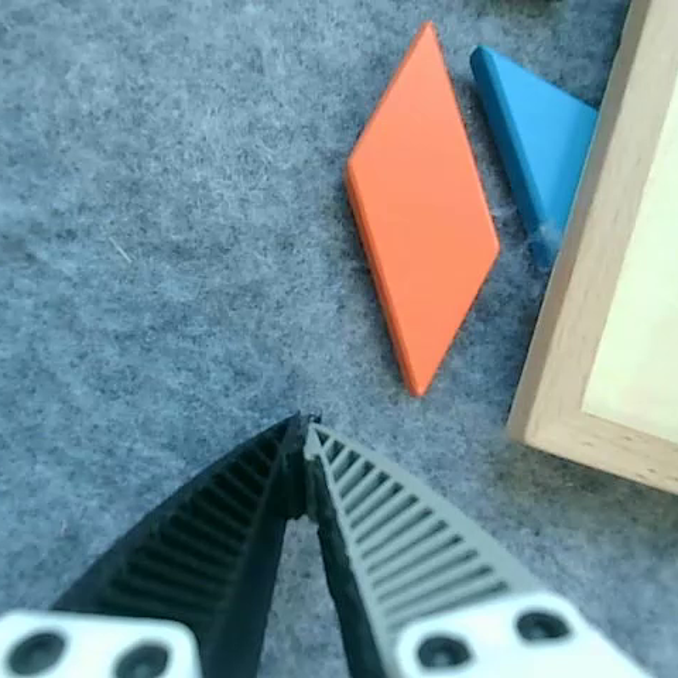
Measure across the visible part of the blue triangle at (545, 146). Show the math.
True size ≈ 2.0 cm
Edge pixels: (501, 162), (592, 131)
Apparent size = √((592 - 501)² + (162 - 131)²) = 96 px
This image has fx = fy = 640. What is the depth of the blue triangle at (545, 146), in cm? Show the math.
Distance = focal length · true size / apparent size = 640 · 2.0 / 96 = 13.3 cm
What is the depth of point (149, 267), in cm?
12.8
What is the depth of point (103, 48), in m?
0.129
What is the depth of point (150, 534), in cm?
9.2
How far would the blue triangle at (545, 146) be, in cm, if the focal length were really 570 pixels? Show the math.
Distance = focal length · true size / apparent size = 570 · 2.0 / 96 = 11.9 cm
